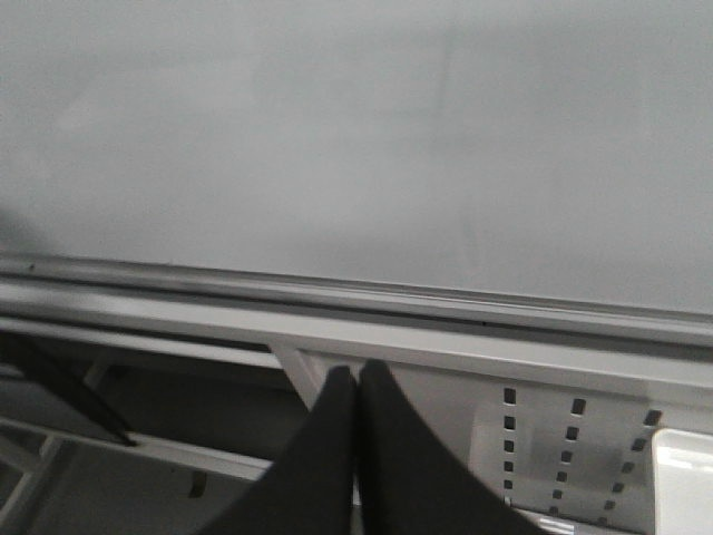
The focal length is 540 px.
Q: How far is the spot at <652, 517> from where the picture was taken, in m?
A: 0.306 meters
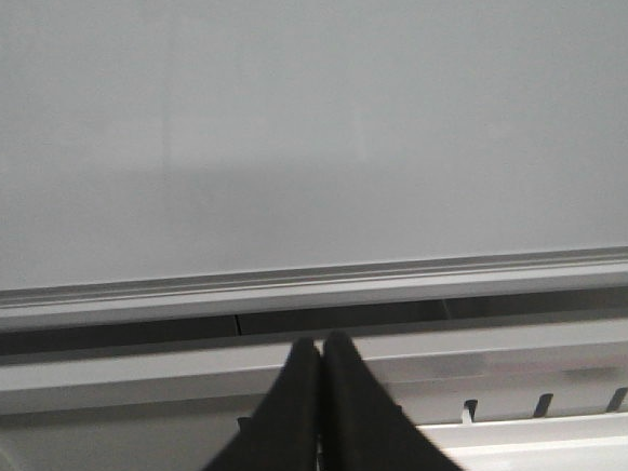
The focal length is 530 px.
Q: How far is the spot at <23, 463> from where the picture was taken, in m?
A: 0.298 meters
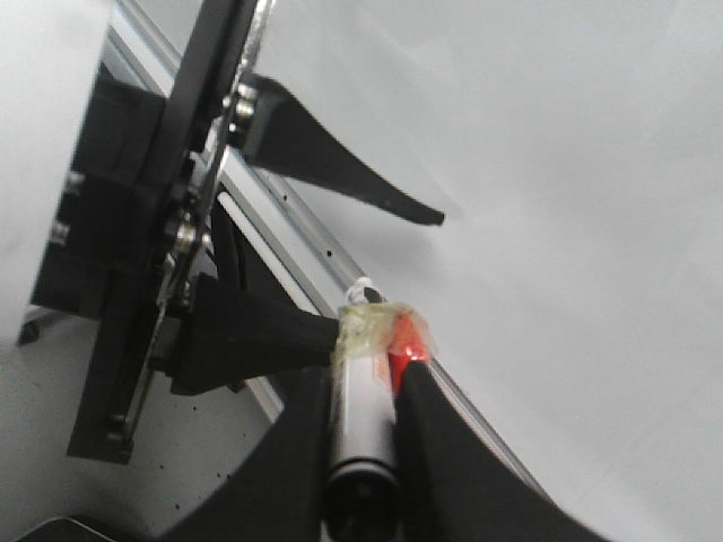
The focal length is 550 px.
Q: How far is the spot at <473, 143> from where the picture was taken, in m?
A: 0.202 meters
